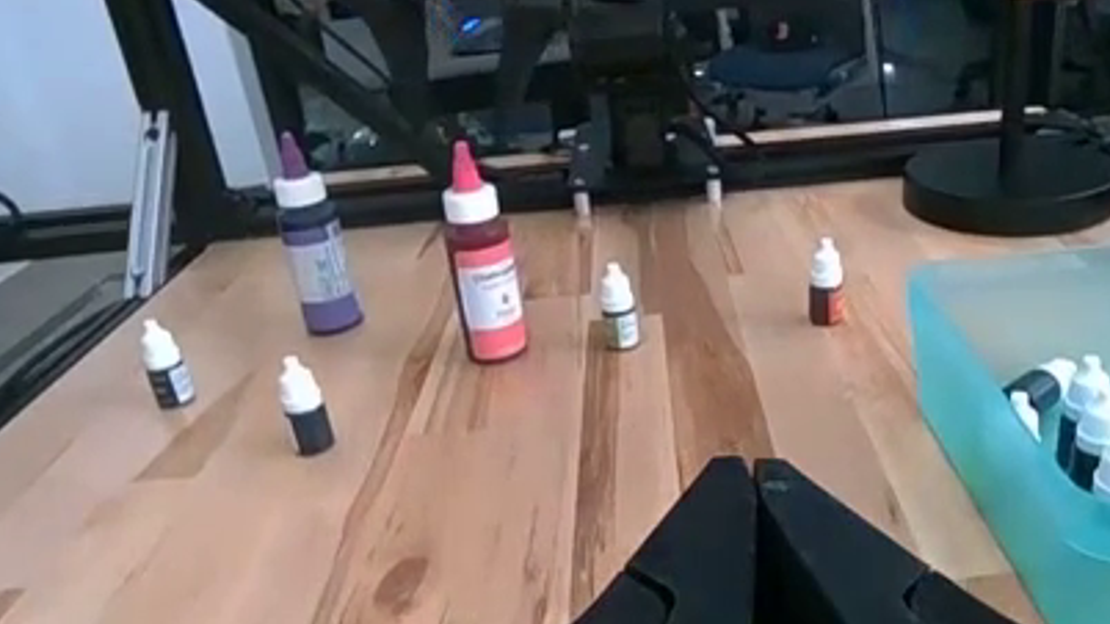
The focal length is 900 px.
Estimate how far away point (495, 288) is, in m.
0.488
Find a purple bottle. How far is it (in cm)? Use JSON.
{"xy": [305, 208], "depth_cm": 52.6}
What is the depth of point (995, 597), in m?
0.310
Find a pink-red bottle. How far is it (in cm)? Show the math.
Position in the image: (476, 236)
Edges: (459, 141), (500, 361)
Apparent size = √((500 − 459)² + (361 − 141)²) = 224 px
Physical size ≈ 12.1 cm
Depth = focal length × physical size / apparent size = 900 × 12.1 / 224 = 48.6 cm
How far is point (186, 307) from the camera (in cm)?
62.8
